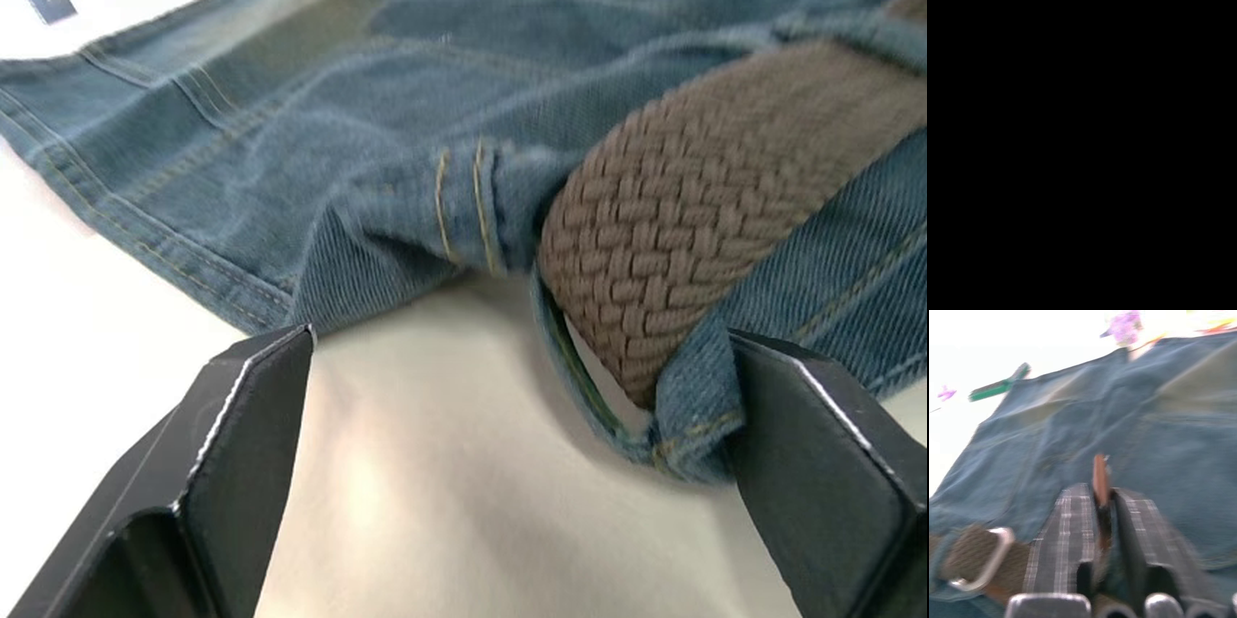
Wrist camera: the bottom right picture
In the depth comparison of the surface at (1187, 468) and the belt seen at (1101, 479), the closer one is the belt seen at (1101, 479).
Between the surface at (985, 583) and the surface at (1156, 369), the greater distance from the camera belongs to the surface at (1156, 369).
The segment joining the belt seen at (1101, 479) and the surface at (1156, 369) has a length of 28 centimetres.
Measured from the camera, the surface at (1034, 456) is 30 centimetres away.
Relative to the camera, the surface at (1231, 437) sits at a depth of 21 centimetres.
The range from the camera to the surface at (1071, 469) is 26 centimetres.
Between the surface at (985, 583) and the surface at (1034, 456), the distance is 17 centimetres.
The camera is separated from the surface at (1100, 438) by 28 centimetres.
